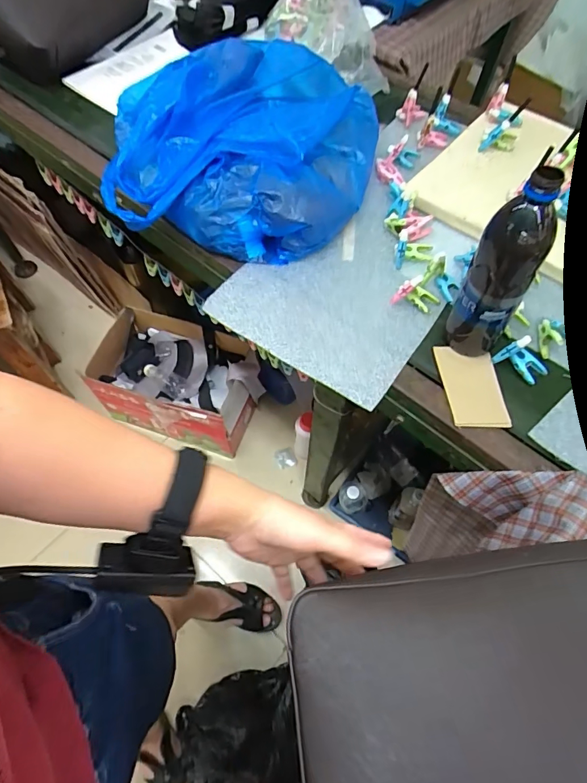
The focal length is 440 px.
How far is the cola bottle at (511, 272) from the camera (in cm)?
47.0
